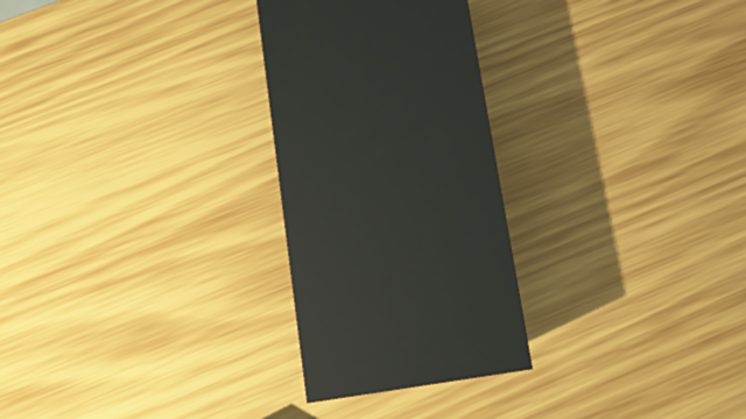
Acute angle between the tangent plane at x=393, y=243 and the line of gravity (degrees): 90 degrees
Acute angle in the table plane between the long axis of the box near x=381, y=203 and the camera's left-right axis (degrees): 82 degrees
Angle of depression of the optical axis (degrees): 84 degrees
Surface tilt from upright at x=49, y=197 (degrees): 90 degrees
